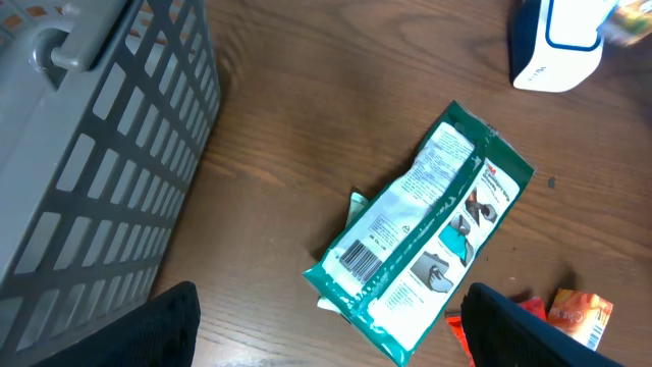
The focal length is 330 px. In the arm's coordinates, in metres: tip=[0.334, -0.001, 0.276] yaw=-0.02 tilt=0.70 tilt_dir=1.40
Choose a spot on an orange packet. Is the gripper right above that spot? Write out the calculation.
Orange packet: at (581, 311)
Where the gripper would land: (294, 271)
Offset right in the image: about 0.303 m
Offset up in the image: about -0.037 m
Image right, in the arm's axes = (cos(yaw), sin(yaw)) = (cos(-0.02), sin(-0.02)) = (1.000, -0.020)
Image up, in the arm's axes = (-sin(yaw), cos(yaw)) = (0.020, 1.000)
Move = offset right * image right + offset up * image up = 0.303 * (1.000, -0.020) + (-0.037) * (0.020, 1.000) = (0.302, -0.043) m
New position = tip + move = (0.334, -0.001) + (0.302, -0.043) = (0.636, -0.044) m
Distance to move = sqrt(0.302^2 + (-0.043)^2) = 0.305 m
Lined up (within 0.02 m)? 0.305 >= 0.02, so no
